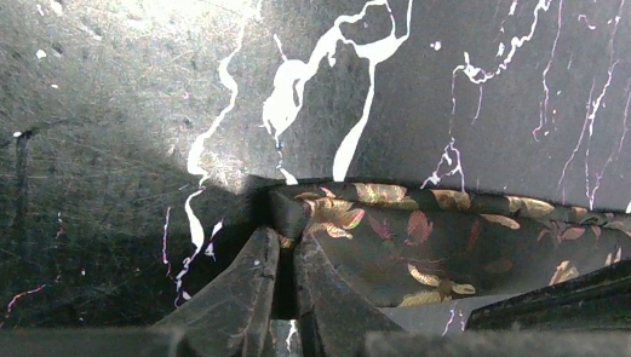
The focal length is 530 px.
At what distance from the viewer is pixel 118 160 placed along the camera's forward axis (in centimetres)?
12.1

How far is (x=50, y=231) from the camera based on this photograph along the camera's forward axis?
116 mm

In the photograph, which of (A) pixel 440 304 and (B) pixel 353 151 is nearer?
(B) pixel 353 151

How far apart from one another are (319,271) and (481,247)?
0.092 meters

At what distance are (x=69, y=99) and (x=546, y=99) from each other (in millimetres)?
175

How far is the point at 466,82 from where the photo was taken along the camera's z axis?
18.1 centimetres

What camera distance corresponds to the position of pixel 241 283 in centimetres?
9.9

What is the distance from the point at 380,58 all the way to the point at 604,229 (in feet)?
0.516

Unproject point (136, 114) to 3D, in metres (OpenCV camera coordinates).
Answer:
(-0.042, -0.015, 0.120)

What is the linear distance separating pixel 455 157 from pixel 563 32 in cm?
7.0

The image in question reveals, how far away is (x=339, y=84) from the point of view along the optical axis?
0.151 meters

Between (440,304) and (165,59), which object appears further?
(440,304)

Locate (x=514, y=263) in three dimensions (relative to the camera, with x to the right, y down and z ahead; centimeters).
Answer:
(7.3, 3.1, 19.5)

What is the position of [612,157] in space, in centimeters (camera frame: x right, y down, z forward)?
(14.0, -1.0, 25.1)

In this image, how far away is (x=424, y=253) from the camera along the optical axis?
16.7 centimetres

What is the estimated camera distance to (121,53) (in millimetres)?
115

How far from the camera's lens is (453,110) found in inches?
7.12

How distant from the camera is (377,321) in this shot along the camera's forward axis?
8.3cm

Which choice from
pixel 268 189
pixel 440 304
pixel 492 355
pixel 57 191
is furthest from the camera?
pixel 440 304

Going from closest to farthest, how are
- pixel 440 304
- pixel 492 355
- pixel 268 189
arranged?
pixel 492 355 < pixel 268 189 < pixel 440 304

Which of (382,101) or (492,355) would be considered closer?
(492,355)

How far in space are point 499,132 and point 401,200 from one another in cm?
5.6

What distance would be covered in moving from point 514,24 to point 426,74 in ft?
0.145
